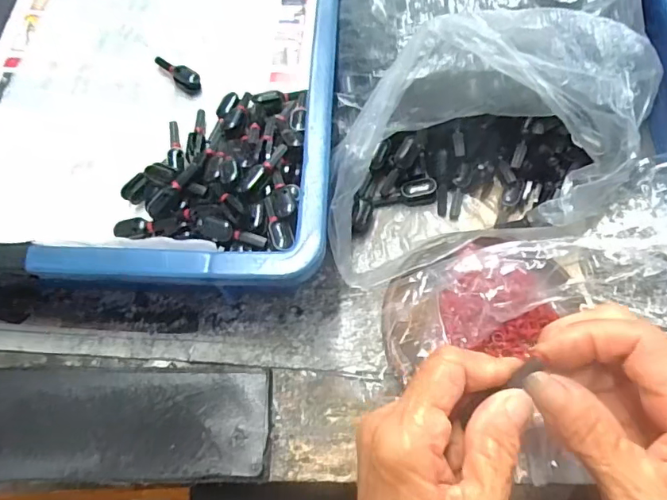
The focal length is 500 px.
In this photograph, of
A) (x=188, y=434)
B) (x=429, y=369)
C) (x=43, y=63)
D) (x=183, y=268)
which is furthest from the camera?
(x=43, y=63)

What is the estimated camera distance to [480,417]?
7.63 inches

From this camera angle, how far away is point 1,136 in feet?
1.174

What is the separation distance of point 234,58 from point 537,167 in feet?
0.797

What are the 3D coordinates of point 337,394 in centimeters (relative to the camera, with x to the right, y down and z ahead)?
(0.3, 8.4, 28.9)

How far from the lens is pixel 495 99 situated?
1.002 ft

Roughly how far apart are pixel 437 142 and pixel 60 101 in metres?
0.279

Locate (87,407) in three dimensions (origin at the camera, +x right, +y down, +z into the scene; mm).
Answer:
(-136, 87, 276)

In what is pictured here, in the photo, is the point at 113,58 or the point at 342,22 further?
the point at 113,58

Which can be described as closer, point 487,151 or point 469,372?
point 469,372

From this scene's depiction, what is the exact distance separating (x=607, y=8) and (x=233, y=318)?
0.287 m

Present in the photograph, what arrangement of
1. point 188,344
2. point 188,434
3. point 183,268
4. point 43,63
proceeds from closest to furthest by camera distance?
point 183,268 → point 188,434 → point 188,344 → point 43,63

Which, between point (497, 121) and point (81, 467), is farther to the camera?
point (497, 121)

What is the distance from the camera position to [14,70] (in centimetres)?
38.5

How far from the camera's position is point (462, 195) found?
334 millimetres

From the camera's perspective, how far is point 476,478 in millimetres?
180

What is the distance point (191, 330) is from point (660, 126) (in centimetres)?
32.7

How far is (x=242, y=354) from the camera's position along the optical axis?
0.299 metres

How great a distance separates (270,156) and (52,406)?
191 millimetres

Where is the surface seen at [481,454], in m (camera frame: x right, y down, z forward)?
(0.055, 0.076, 0.185)

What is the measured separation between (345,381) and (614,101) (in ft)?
0.697

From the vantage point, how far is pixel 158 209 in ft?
1.027

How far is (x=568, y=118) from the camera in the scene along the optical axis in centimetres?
27.5
